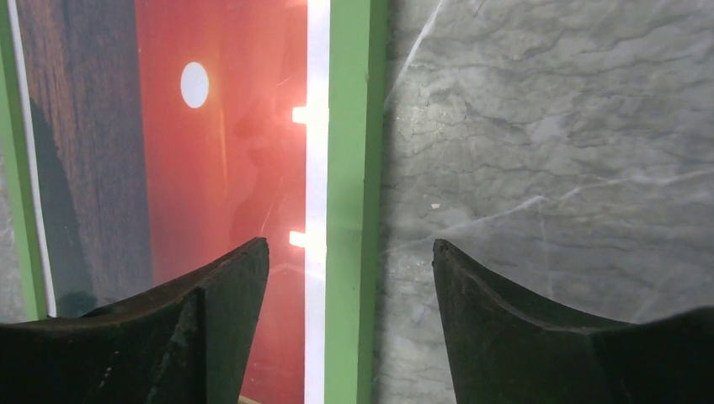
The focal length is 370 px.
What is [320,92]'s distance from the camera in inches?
7.21

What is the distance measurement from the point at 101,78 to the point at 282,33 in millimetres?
158

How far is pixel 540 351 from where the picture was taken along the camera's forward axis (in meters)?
0.057

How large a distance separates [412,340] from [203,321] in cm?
13.2

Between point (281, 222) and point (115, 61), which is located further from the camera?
point (115, 61)

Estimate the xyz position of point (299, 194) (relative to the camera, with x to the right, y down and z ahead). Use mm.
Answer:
(-35, -3, 199)

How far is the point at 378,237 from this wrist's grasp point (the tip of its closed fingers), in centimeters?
4.5

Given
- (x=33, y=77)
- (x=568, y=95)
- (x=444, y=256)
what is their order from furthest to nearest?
1. (x=33, y=77)
2. (x=568, y=95)
3. (x=444, y=256)

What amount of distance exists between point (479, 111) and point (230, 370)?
140mm

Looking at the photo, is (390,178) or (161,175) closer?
(390,178)

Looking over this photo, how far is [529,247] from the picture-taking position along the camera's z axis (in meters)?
0.162

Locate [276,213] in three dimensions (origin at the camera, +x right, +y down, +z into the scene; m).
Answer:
(-0.049, 0.007, 0.207)

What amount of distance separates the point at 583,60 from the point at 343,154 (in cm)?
10.9

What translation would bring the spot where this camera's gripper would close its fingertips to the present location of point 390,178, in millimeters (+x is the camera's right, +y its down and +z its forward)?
(19, -30, 36)

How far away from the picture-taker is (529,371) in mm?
61

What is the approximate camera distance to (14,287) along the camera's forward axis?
0.375 meters

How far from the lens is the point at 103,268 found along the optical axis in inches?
11.40

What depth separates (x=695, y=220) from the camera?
0.136 m

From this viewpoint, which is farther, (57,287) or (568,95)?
(57,287)

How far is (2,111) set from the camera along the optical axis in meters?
0.303

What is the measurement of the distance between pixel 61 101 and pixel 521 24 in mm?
326

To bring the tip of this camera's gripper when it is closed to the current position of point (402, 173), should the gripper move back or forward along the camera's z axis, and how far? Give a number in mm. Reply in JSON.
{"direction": "forward", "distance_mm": 33}

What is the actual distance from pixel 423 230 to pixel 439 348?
0.063 m

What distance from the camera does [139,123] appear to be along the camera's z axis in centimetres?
24.5

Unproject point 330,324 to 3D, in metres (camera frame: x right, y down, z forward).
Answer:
(-0.018, 0.067, 0.197)

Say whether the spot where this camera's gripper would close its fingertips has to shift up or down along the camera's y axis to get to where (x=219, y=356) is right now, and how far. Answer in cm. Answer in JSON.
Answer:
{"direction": "down", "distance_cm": 2.3}

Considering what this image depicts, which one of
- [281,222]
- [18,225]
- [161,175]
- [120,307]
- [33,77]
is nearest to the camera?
[120,307]
